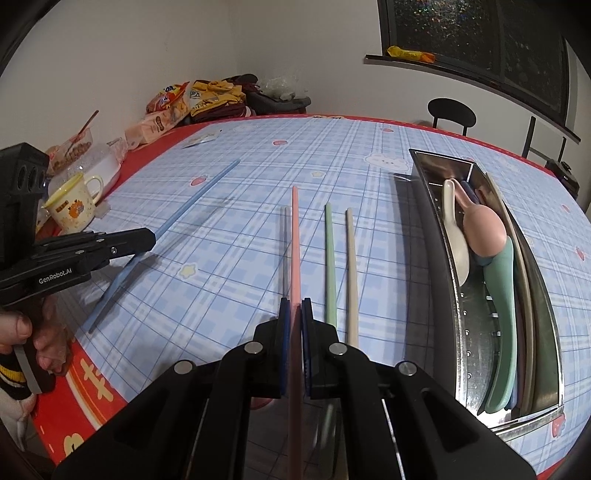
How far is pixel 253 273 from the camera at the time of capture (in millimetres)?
176

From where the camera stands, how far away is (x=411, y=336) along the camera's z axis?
0.12 metres

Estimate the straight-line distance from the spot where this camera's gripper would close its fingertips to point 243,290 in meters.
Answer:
0.05

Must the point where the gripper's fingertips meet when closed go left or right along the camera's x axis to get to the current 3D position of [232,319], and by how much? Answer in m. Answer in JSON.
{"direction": "left", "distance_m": 0.044}

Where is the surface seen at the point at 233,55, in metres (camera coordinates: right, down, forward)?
(-0.357, -1.123, 0.961)

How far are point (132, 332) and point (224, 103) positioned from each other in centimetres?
86.2

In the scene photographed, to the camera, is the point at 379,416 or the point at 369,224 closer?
the point at 379,416

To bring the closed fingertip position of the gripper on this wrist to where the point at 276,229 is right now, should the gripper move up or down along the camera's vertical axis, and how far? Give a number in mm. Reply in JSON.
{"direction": "up", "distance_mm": 51}

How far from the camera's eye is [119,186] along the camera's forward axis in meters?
0.37

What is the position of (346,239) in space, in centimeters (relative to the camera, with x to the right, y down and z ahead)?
(4.5, -0.5, 19.1)

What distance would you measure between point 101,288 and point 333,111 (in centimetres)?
128.5

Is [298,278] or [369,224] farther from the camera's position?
[369,224]

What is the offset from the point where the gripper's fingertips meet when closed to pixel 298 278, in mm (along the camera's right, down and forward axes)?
(2, -16, 7)

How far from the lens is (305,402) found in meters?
0.10

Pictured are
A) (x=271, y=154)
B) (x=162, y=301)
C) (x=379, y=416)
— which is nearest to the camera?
(x=379, y=416)

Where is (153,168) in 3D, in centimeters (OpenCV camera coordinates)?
(-29.9, -16.4, 39.6)

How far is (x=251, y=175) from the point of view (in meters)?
0.29

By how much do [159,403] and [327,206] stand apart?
20.8cm

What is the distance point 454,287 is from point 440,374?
0.05 m

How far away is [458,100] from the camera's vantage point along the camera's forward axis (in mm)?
766

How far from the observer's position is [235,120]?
22.35 inches

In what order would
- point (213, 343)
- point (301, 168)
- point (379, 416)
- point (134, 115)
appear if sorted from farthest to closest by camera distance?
point (134, 115)
point (301, 168)
point (213, 343)
point (379, 416)

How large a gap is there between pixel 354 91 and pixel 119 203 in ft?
3.88

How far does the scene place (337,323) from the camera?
0.457 feet

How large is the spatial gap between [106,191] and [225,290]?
41.1cm

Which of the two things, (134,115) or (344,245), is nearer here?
(344,245)

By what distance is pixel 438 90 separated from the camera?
0.79 m
